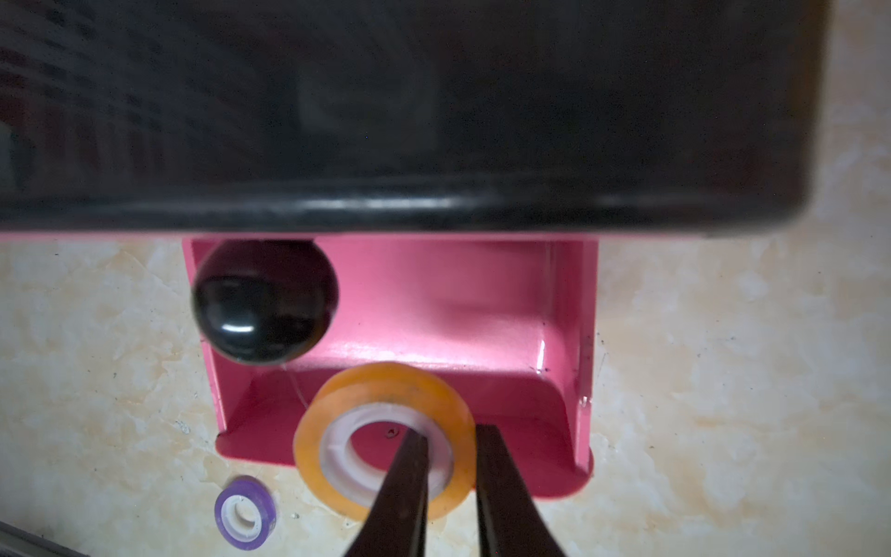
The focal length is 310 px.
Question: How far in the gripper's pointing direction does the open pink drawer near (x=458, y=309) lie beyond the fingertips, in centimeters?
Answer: The forward distance from the fingertips along the gripper's axis to the open pink drawer near (x=458, y=309) is 7.5 centimeters.

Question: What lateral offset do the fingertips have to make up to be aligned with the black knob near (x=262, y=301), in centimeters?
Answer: Centering the tool tip on the black knob near (x=262, y=301) calls for a sideways translation of 4.1 centimeters to the left.

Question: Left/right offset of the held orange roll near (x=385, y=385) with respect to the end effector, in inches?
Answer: The sideways correction needed to align the end effector with the held orange roll near (x=385, y=385) is 0.7 inches to the left.

